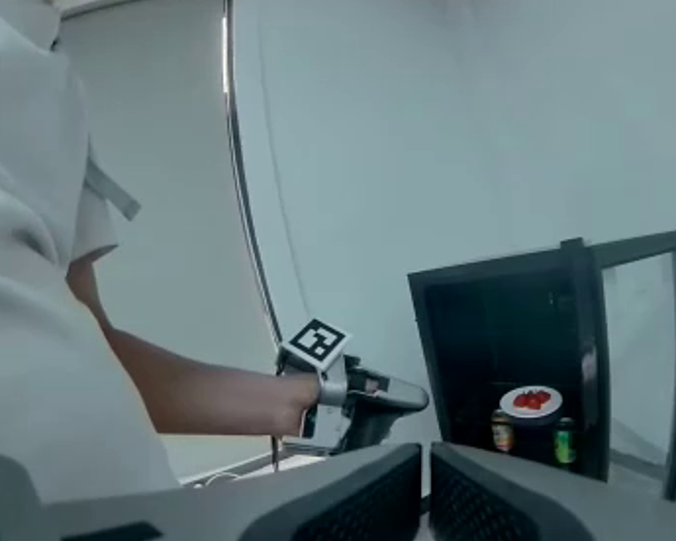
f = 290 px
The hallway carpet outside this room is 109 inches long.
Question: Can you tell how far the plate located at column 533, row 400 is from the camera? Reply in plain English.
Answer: The depth is 57.4 cm.

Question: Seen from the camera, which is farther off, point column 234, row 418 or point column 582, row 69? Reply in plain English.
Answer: Point column 582, row 69 is the farther one.

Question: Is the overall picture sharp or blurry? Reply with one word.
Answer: Blurry

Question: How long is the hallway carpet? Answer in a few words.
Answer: 109 inches

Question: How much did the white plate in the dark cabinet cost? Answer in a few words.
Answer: Can't tell from the photo.

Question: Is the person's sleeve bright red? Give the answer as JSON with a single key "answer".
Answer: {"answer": "no"}

